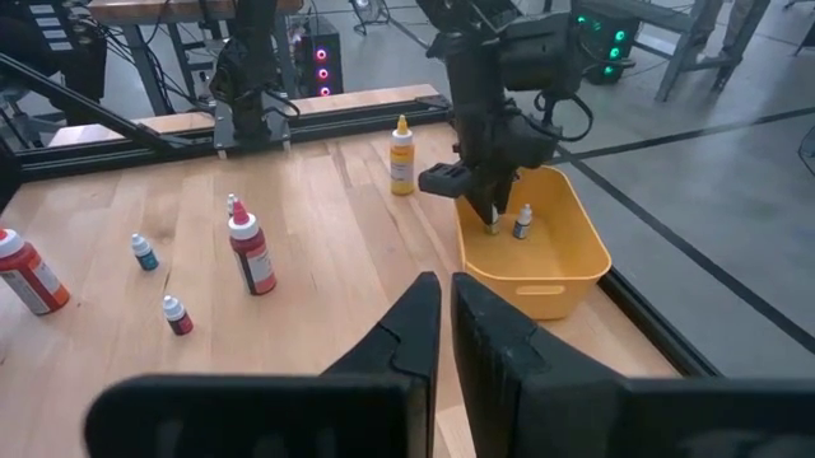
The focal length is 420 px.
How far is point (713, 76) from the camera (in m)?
3.395
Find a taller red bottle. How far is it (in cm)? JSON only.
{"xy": [247, 241], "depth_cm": 42.2}
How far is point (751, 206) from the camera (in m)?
1.994
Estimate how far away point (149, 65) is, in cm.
178.7
